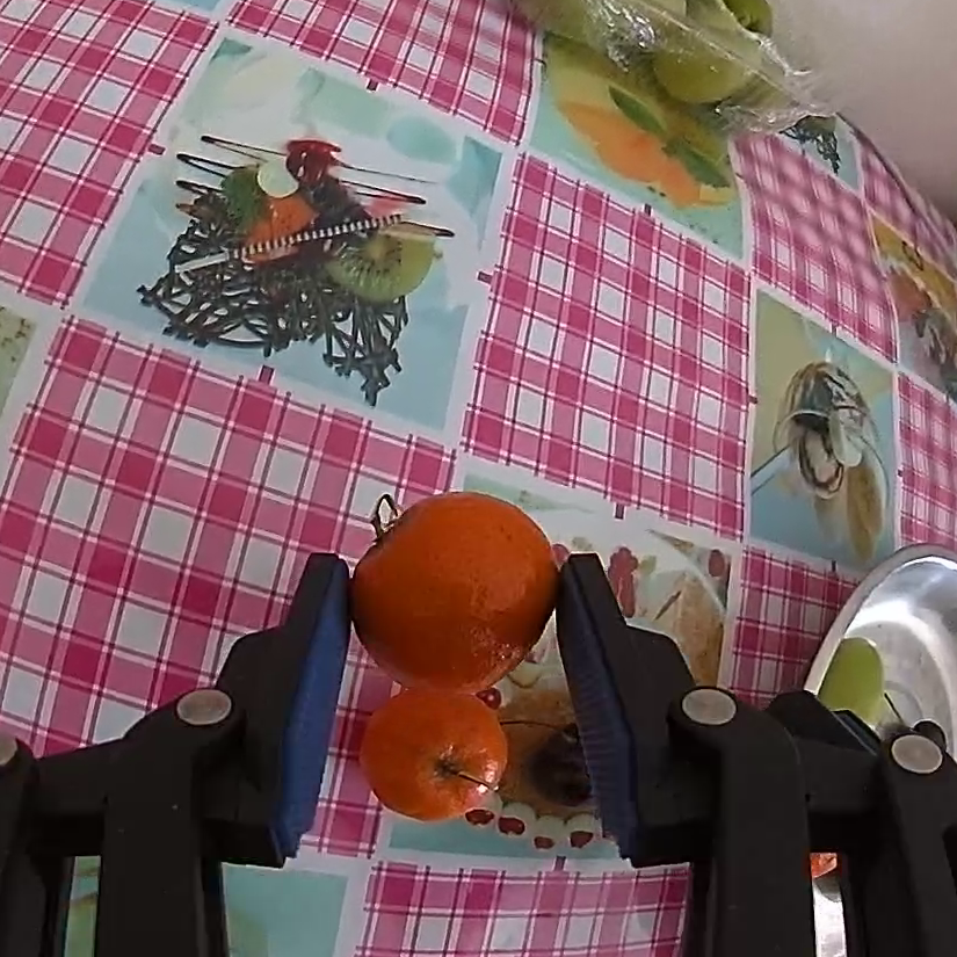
Input: Does the width of the tangerine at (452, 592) fall short of 2.6 inches?
Options: Yes | No
Output: Yes
Input: If the steel bowl at (929, 618) had to go to where the tangerine at (452, 592) is, what would the move be in the camera's left/right, up/down and forward/back directions?
Options: 10 inches to the left, 3 inches up, 7 inches back | 10 inches to the right, 3 inches down, 7 inches back | 10 inches to the right, 3 inches up, 7 inches back | 10 inches to the left, 3 inches down, 7 inches back
Output: 10 inches to the left, 3 inches up, 7 inches back
